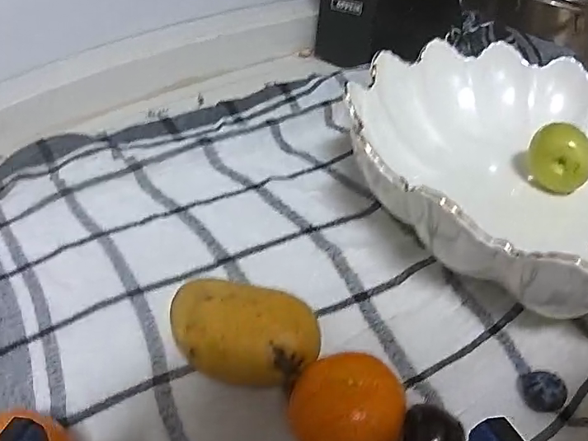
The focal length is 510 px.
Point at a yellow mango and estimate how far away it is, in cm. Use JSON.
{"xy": [238, 333], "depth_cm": 20.6}
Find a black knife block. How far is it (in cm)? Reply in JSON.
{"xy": [398, 2], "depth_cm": 43.2}
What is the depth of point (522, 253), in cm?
18.5
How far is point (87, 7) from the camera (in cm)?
39.9
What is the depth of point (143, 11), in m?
0.431
